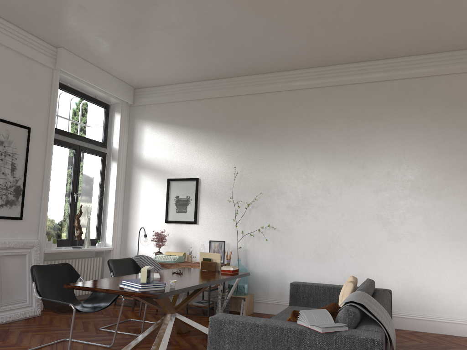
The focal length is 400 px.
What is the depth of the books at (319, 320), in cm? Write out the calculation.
Endpoints: (298, 323), (345, 324)
Actual size ≈ 32.7 cm
Size in the image = √((345 - 298)² + (324 - 323)²) = 47 px
Depth = focal length · actual size / size in the image = 400 · 32.7 / 47 = 278.3 cm
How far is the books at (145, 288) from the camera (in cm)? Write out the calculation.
Endpoints: (119, 287), (165, 285)
Actual size ≈ 41.1 cm
Size in the image = √((165 - 119)² + (287 - 285)²) = 46 px
Depth = focal length · actual size / size in the image = 400 · 41.1 / 46 = 357.4 cm
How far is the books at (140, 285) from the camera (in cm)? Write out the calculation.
Endpoints: (121, 281), (165, 285)
Actual size ≈ 39.3 cm
Size in the image = √((165 - 121)² + (285 - 281)²) = 44 px
Depth = focal length · actual size / size in the image = 400 · 39.3 / 44 = 357.3 cm
